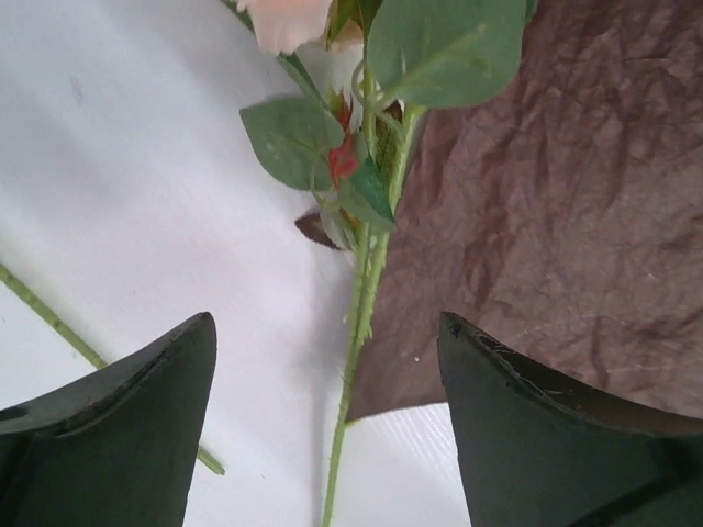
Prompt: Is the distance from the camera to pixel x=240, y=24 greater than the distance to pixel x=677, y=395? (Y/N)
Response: N

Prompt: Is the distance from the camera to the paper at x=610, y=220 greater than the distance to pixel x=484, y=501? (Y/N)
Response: Y

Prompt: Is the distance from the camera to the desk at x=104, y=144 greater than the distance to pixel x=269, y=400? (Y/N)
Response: N

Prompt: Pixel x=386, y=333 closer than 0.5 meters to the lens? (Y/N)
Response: Y

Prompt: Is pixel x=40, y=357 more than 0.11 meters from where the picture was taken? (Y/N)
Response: Y

